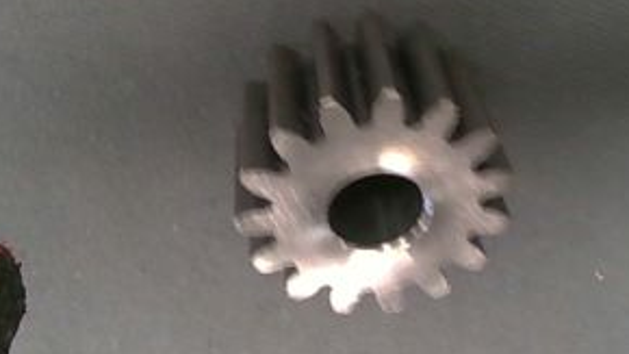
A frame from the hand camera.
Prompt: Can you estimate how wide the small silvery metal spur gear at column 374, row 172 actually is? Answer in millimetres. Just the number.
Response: 39

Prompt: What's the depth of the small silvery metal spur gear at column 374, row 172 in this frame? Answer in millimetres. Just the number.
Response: 122

